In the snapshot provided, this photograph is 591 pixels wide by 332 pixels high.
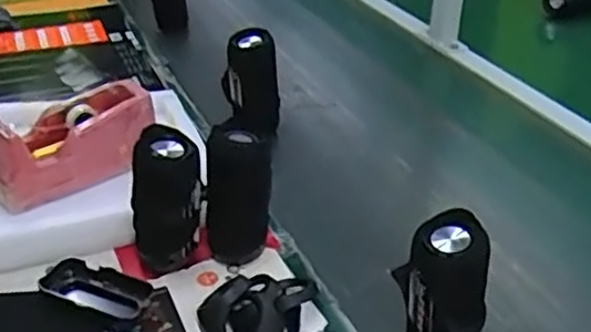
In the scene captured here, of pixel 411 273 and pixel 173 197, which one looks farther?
pixel 173 197

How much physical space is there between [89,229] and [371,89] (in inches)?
29.11

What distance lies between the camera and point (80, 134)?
0.816 metres

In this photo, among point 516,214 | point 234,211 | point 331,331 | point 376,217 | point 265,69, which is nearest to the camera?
point 331,331

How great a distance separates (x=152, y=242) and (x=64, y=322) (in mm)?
115

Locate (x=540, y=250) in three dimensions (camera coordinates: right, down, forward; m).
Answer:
(0.411, 0.142, 1.173)

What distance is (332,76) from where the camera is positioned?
4.468 feet

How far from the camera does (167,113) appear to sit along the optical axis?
97.6 centimetres

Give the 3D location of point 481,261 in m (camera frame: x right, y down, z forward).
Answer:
(0.158, 0.081, 0.593)

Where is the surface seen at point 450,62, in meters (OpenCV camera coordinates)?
(0.296, -0.197, 1.333)

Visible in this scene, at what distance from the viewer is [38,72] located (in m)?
1.189

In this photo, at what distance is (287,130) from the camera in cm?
109.3

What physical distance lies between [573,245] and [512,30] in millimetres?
894

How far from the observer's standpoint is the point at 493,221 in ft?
3.913

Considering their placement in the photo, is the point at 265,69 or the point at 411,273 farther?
the point at 265,69

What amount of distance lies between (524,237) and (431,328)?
0.614m

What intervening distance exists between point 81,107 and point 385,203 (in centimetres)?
68.5

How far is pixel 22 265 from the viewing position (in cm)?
74.8

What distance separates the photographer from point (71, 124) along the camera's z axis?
82.4 cm

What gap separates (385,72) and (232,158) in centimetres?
70.7

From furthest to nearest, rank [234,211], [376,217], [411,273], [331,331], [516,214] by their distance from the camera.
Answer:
[376,217]
[516,214]
[234,211]
[331,331]
[411,273]

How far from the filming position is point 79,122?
0.826 metres

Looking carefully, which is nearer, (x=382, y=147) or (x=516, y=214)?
(x=516, y=214)
